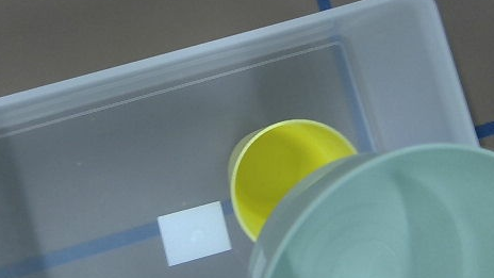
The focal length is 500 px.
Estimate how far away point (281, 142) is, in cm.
35.6
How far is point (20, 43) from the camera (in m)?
0.342
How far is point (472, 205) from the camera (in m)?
0.208
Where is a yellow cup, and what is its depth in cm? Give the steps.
Location: (281, 153)
Opposite edges: (232, 203), (323, 124)
Apparent span = sqrt((323 - 232)^2 + (203 - 124)^2) = 121 px
True span ≈ 8.1 cm
Depth = focal length * true span / apparent span = 500 * 8.1 / 121 = 33.5 cm
